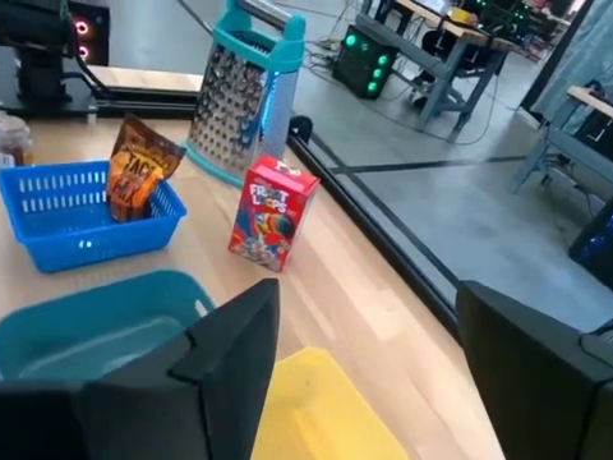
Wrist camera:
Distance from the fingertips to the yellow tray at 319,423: 31 cm.
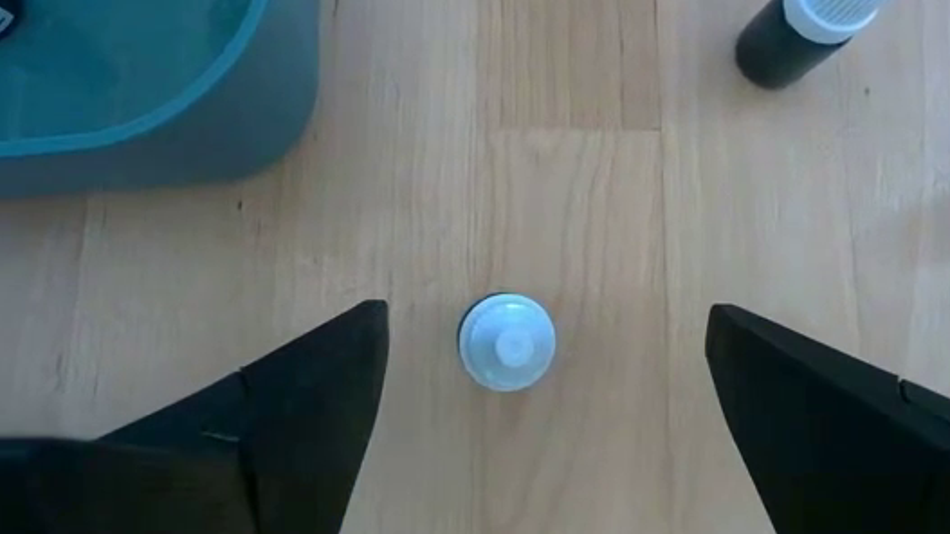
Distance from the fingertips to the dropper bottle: 9 cm.
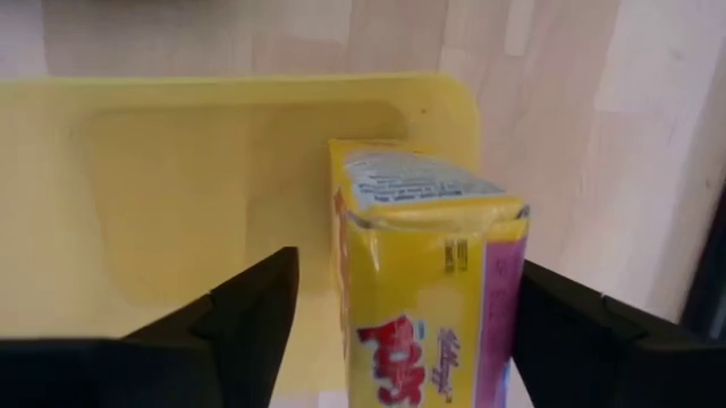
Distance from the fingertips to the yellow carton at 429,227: 4 cm.
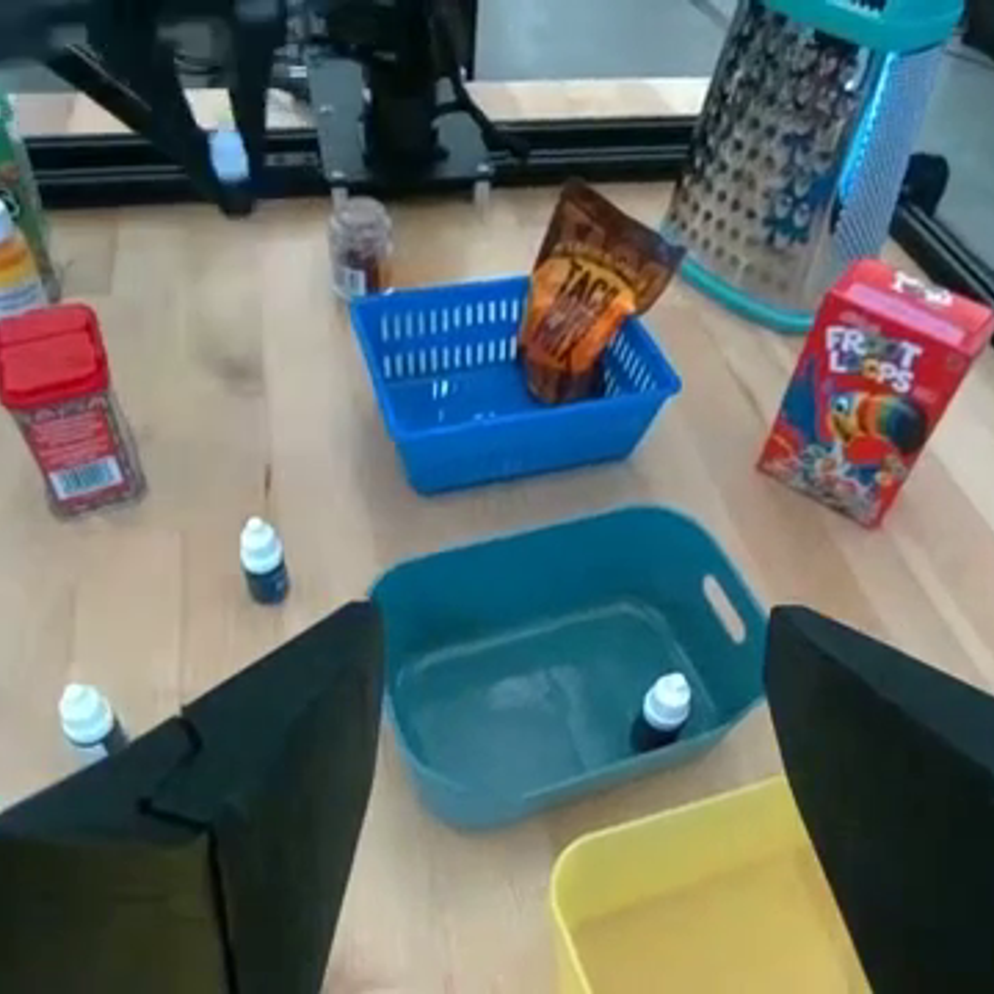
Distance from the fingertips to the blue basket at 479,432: 33 cm.
